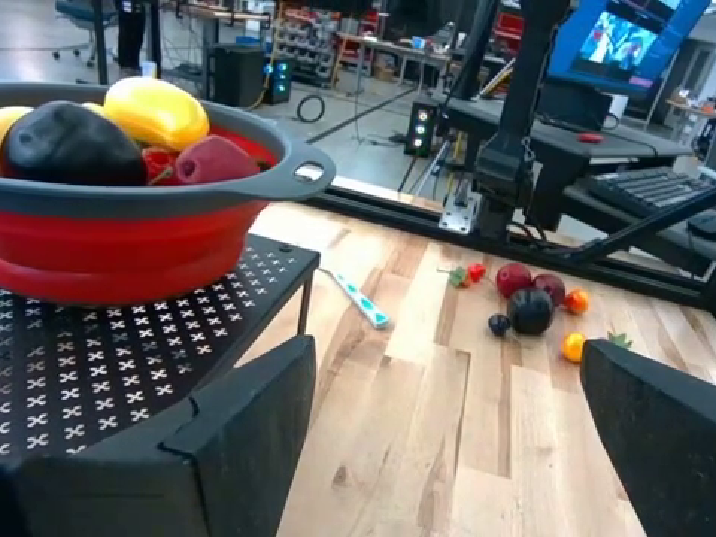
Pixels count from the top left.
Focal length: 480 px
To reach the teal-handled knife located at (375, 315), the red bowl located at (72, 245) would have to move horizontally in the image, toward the right.
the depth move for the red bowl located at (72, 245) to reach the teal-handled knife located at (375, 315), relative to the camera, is farther
